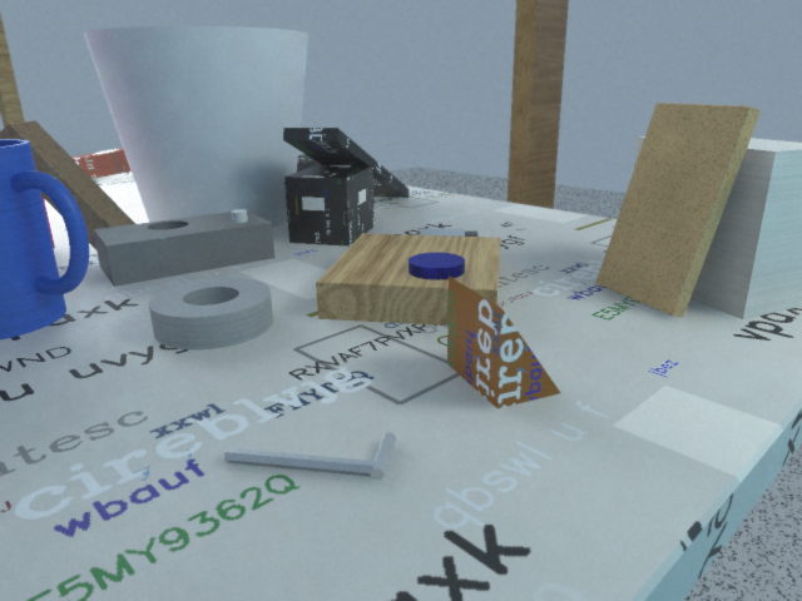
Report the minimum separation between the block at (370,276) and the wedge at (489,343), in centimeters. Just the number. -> 3
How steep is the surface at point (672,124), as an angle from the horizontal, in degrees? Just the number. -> 74
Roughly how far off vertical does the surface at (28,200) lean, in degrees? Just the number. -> 0
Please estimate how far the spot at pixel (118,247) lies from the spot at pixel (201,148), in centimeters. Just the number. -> 14
